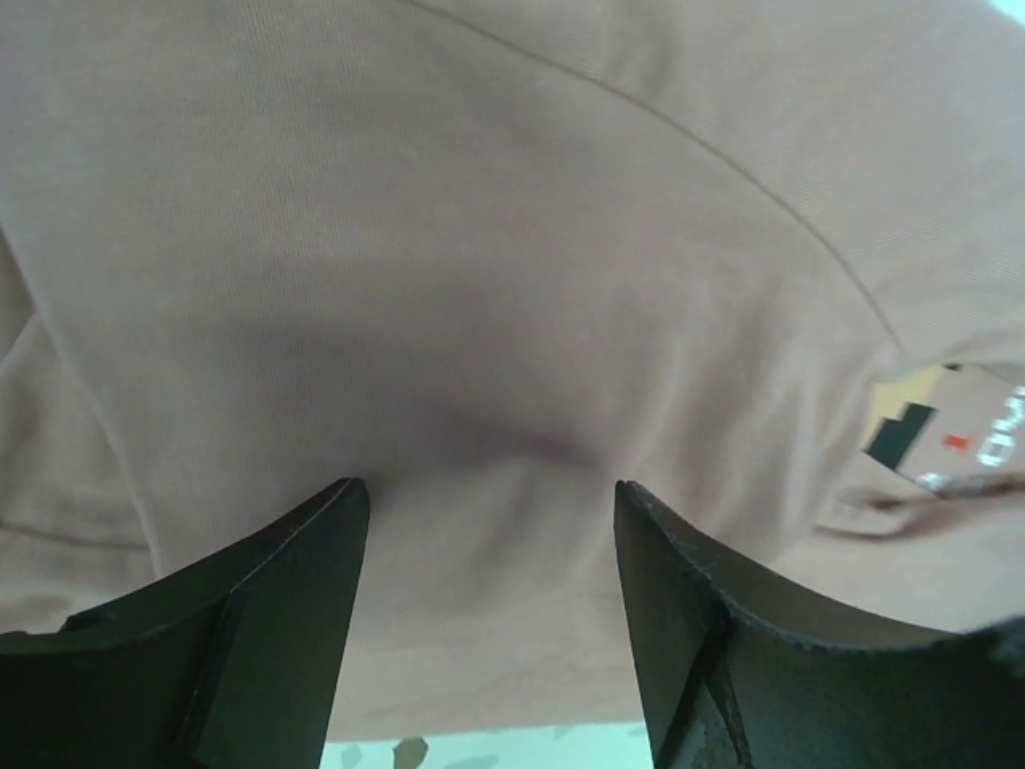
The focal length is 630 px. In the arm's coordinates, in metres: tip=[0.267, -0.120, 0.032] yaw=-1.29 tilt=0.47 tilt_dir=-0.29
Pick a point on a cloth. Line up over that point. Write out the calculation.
Cloth: at (492, 260)
Where the gripper would land: (470, 449)
Gap right in the picture ≈ 0.006 m
Gap up in the picture ≈ 0.050 m
Picture right, in the arm's axes = (cos(yaw), sin(yaw)) = (cos(-1.29), sin(-1.29)) = (0.277, -0.961)
Picture up, in the arm's axes = (-sin(yaw), cos(yaw)) = (0.961, 0.277)
Move = gap right · picture right + gap up · picture up = 0.006 · (0.277, -0.961) + 0.050 · (0.961, 0.277) = (0.050, 0.008) m
New position = tip + move = (0.267, -0.120) + (0.050, 0.008) = (0.317, -0.112) m
Length of the move = √(0.050² + 0.008²) = 0.051 m
Lined up already (within 0.02 m)? 0.051 ≥ 0.02, so no
